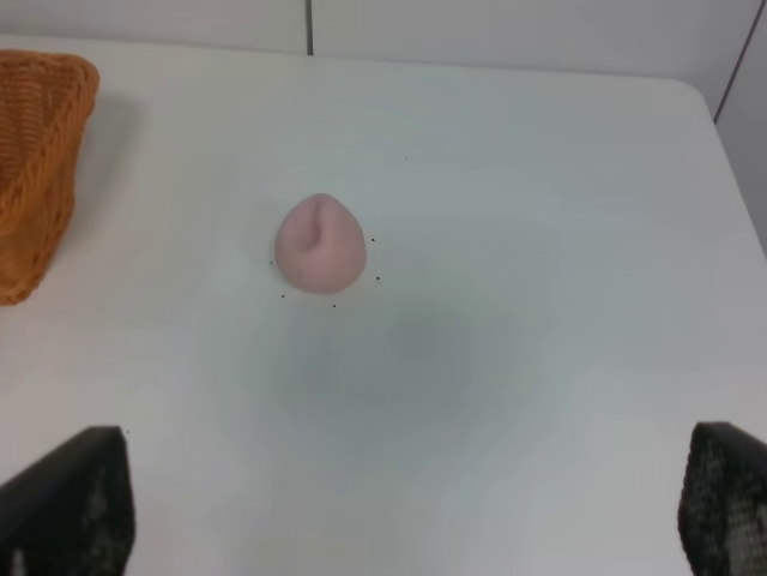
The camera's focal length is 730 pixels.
the basket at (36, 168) left/right from fingers (mm; positive means left):
+202
the peach left/right from fingers (mm; positive means left):
+35
the peach forward offset from the gripper tips along the gripper's axis (mm):
356
the basket depth (from camera) (mm):
443
